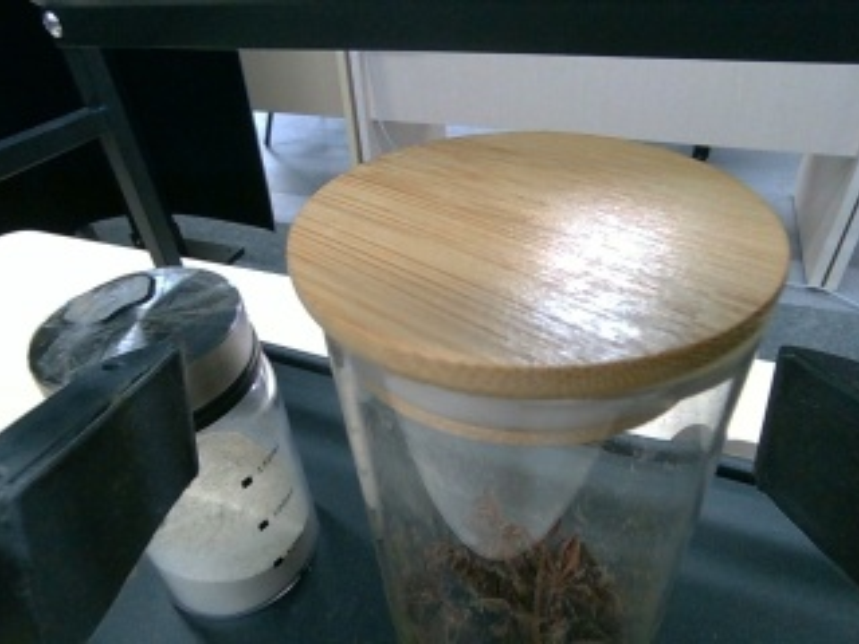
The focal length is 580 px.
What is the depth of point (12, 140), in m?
0.217
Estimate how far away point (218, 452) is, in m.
0.155
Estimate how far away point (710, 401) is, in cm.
7.0
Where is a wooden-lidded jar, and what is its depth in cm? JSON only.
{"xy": [538, 272], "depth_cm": 7.1}
